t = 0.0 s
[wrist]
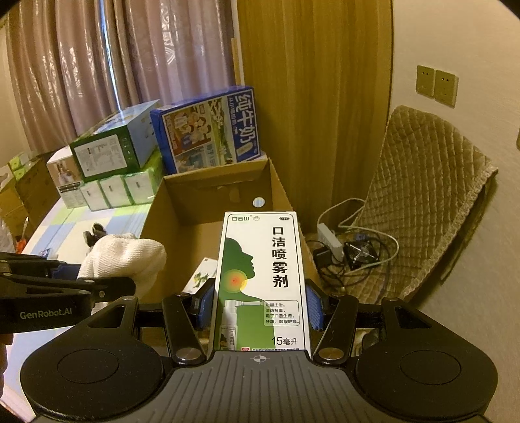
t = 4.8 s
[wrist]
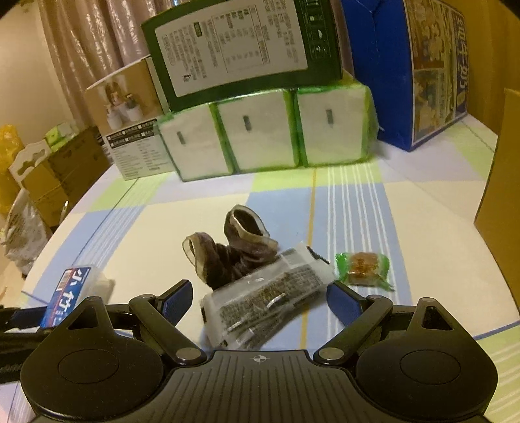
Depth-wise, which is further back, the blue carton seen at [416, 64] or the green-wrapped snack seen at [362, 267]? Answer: The blue carton is farther.
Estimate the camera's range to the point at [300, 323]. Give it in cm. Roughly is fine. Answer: 15 cm from the camera.
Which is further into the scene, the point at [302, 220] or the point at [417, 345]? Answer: The farther one is the point at [302, 220].
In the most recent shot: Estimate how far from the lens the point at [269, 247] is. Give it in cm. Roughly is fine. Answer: It's about 16 cm away.
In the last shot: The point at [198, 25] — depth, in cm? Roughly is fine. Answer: It's roughly 18 cm from the lens.
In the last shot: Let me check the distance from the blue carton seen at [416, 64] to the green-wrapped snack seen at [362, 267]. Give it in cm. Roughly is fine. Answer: Around 24 cm, point to point.
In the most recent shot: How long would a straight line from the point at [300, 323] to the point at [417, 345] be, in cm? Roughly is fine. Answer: It comes to 10 cm.
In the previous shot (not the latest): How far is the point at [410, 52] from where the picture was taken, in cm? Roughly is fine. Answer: 49 cm.
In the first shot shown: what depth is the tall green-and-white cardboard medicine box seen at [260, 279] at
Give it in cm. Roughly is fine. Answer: Close to 13 cm.
